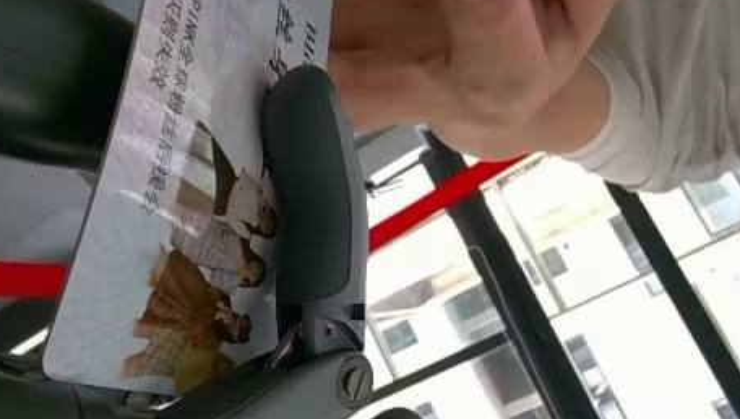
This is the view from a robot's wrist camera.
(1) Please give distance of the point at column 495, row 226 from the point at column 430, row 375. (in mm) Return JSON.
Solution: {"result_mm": 869}
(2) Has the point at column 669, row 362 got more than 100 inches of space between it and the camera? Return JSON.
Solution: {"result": true}
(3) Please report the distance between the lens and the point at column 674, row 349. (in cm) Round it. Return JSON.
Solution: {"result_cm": 328}
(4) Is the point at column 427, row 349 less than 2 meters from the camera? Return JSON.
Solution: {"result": false}
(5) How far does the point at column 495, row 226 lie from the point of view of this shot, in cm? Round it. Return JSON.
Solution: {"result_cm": 366}
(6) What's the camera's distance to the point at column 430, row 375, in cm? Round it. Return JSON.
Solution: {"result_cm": 376}
